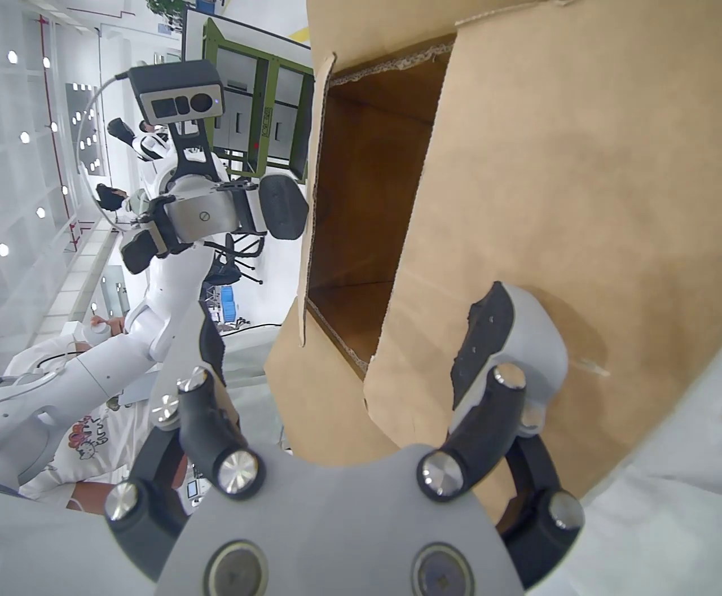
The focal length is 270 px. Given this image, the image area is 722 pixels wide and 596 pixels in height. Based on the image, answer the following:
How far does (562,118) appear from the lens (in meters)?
0.086

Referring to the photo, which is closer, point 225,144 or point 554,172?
point 554,172

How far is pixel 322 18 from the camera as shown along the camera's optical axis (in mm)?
198

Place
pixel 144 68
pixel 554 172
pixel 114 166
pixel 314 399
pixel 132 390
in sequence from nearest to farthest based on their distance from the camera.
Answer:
pixel 554 172
pixel 144 68
pixel 314 399
pixel 132 390
pixel 114 166

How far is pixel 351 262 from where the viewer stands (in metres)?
0.340

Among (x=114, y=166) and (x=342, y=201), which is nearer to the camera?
(x=342, y=201)

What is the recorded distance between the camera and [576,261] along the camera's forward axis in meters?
0.090

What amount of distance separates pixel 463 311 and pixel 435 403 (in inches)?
2.30

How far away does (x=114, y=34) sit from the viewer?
13.012 ft

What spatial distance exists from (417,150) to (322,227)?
0.144 meters

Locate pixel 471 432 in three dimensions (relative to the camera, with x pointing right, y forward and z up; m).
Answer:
(0.029, 0.064, -0.035)

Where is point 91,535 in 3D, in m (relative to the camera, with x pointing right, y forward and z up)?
(-0.302, 0.270, -0.288)

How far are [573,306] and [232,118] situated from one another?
1850 millimetres

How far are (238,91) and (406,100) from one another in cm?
161.6

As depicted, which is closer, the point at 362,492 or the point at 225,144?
the point at 362,492

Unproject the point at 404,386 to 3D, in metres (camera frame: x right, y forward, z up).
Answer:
(0.033, 0.169, -0.063)

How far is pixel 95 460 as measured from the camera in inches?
20.67

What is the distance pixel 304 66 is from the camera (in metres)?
1.367

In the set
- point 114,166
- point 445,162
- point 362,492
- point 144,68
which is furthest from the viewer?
point 114,166

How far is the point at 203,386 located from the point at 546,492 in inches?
3.68

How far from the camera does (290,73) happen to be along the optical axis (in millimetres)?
1409

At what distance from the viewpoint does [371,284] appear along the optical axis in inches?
15.09
